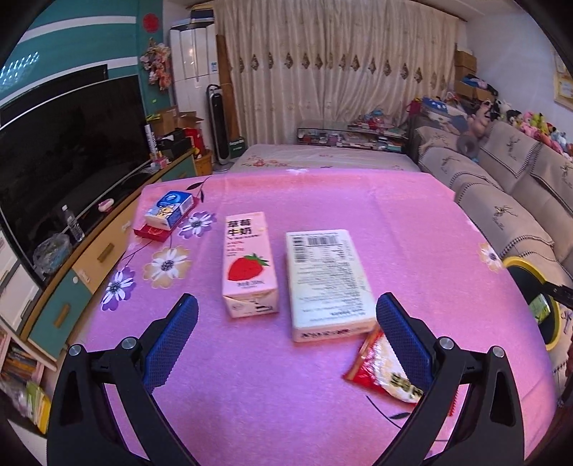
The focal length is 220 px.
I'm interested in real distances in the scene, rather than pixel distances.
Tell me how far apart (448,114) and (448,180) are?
36.47 inches

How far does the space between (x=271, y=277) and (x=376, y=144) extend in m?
2.400

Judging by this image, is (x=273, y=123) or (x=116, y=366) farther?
(x=273, y=123)

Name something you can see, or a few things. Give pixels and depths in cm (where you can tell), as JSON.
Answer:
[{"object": "red box", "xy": [156, 233], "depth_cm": 29.5}, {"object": "pink flowered tablecloth", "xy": [251, 394], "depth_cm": 14.2}, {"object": "barcode", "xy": [322, 240], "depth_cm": 23.3}, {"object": "strawberry milk carton", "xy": [249, 263], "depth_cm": 20.2}, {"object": "TV", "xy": [64, 153]}, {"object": "bin", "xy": [537, 305]}]

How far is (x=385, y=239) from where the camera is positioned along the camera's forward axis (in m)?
0.274

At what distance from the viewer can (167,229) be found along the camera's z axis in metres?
0.299

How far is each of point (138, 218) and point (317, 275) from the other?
0.330m

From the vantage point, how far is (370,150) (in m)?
2.115

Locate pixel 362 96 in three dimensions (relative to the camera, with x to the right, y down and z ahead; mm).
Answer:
(935, -1677, 2152)

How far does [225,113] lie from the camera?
2099 mm

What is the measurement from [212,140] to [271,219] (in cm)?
227.6

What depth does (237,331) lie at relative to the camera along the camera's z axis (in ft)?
0.618

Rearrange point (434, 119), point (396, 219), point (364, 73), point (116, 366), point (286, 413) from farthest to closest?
point (364, 73) → point (434, 119) → point (396, 219) → point (286, 413) → point (116, 366)

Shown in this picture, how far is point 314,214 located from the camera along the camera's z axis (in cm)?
32.1

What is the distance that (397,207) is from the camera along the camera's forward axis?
0.330 metres

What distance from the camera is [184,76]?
5.580 ft

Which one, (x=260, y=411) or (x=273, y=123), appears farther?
(x=273, y=123)

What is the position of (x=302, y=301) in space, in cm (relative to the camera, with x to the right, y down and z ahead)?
(1.5, 5.4, 17.8)
